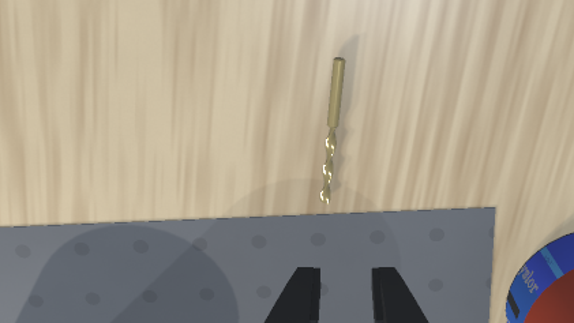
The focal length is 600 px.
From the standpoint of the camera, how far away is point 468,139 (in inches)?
9.15

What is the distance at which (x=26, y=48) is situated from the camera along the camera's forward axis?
231mm

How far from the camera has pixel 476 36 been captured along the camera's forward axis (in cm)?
21.7

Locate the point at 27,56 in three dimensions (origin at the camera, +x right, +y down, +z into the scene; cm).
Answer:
(-9.6, -3.9, 23.2)

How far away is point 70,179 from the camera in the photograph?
251mm

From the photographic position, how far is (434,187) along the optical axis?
0.241 m

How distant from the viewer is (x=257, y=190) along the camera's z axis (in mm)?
247

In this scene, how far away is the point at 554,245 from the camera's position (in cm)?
23.9

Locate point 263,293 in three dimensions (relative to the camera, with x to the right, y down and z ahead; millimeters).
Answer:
(-10, 58, 266)

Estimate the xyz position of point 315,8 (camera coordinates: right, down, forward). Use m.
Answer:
(0.011, -0.056, 0.217)

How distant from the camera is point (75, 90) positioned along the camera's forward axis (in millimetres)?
236

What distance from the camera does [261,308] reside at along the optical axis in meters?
0.269
